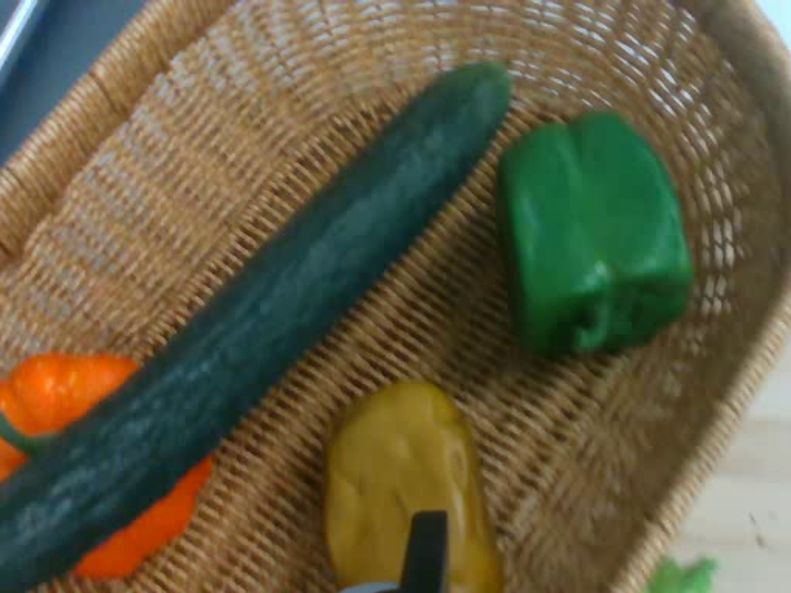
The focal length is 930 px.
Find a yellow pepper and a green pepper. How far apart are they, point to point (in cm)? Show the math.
Yellow pepper: at (410, 497), depth ≈ 30.5 cm
Green pepper: at (595, 233), depth ≈ 31.8 cm
Offset across the image ≈ 10.8 cm
Depth offset = 31.8 - 30.5 = 1.3 cm
Straight-line distance = √(offset across the image² + depth offset²) = √(10.8² + 1.3²) = 10.9 cm
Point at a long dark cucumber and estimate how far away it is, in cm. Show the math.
Position in the image: (265, 325)
Opposite edges: (212, 298), (284, 375)
Size in the image = √((284 - 212)² + (375 - 298)²) = 105 px
Physical size ≈ 3.5 cm
Depth = focal length × physical size / size in the image = 930 × 3.5 / 105 = 31.0 cm
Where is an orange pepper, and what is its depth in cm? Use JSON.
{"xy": [64, 387], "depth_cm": 31.8}
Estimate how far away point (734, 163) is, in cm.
35.7
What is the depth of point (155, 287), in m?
0.39
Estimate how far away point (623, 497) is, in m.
0.33
